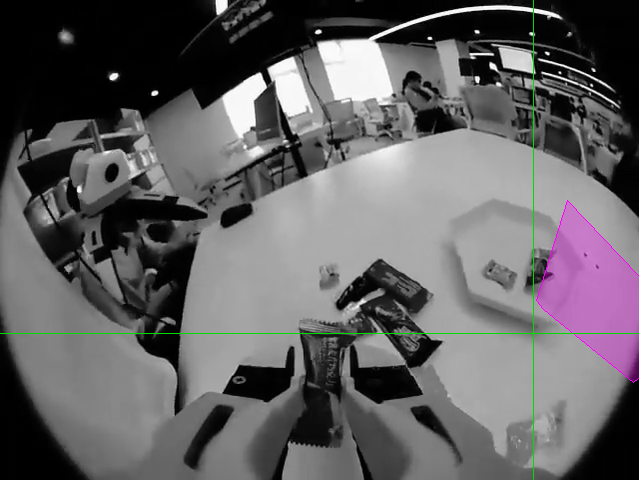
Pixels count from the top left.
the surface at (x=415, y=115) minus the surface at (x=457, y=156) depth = 143 cm
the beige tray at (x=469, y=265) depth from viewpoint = 21 cm
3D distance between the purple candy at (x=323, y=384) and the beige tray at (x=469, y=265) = 22 cm
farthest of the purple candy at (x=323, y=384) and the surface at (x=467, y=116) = the surface at (x=467, y=116)
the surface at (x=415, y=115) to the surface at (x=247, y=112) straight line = 325 cm
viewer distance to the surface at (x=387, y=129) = 374 cm
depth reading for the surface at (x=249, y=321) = 25 cm
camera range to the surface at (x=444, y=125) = 179 cm
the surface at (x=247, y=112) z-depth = 345 cm
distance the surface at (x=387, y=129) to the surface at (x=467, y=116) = 284 cm
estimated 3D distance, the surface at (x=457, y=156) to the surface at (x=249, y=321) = 65 cm
